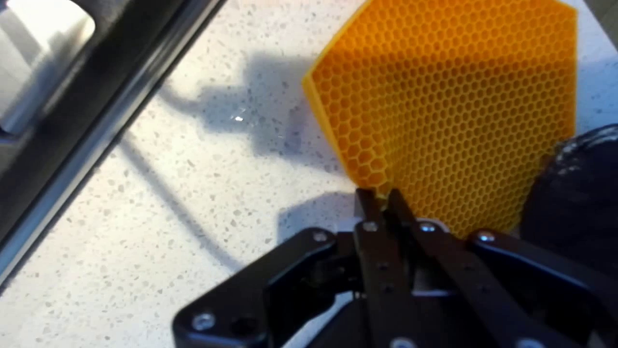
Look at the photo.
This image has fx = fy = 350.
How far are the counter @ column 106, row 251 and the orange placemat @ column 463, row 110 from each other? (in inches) About 8 inches
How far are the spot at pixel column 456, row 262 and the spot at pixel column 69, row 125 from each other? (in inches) About 6 inches
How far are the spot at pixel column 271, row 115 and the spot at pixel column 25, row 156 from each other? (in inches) About 4 inches
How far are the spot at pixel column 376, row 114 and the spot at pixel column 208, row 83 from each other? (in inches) About 3 inches
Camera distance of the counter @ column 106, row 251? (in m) About 0.19 meters
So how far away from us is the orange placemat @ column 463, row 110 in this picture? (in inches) About 8 inches
